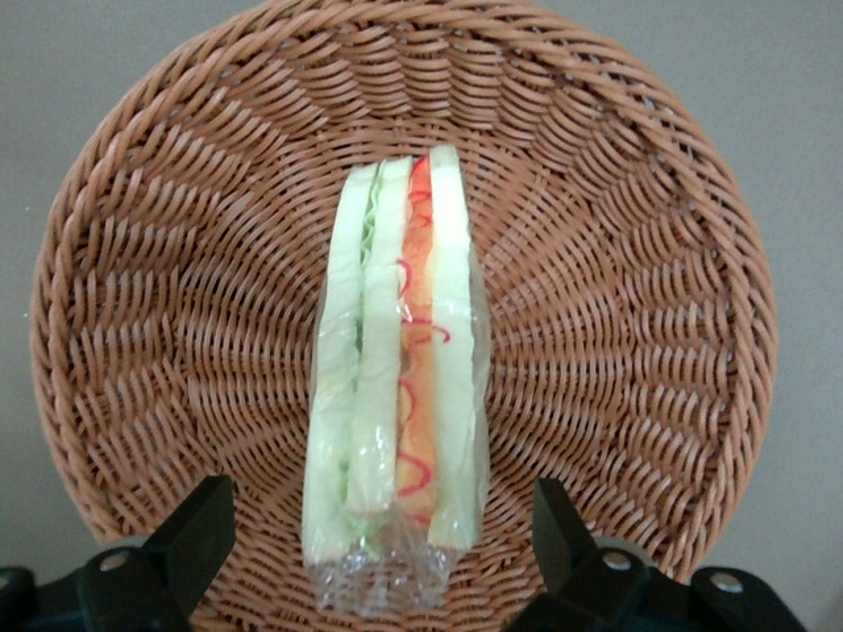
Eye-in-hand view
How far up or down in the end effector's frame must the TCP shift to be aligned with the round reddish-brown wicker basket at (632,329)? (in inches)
The gripper's vertical error to the round reddish-brown wicker basket at (632,329), expressed in its own frame, is 1.4 inches up.
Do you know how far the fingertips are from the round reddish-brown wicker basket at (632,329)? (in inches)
The round reddish-brown wicker basket at (632,329) is 5.5 inches away.
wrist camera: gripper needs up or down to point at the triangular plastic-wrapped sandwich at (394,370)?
That's a move up.
